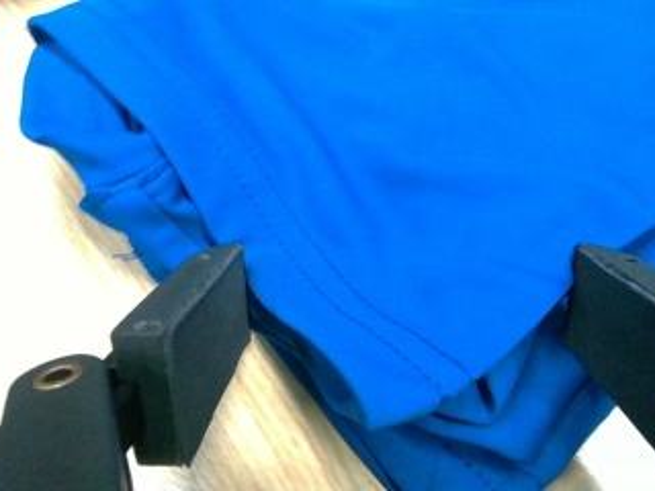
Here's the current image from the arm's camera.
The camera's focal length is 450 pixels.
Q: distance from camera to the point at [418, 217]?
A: 0.103 m
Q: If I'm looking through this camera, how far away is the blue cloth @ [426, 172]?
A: 0.110 m
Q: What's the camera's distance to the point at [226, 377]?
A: 0.082 m
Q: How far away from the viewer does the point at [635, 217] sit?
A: 0.100 m
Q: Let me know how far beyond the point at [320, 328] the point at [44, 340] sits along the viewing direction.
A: 0.027 m
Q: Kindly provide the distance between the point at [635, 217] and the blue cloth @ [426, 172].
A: 0.051 m
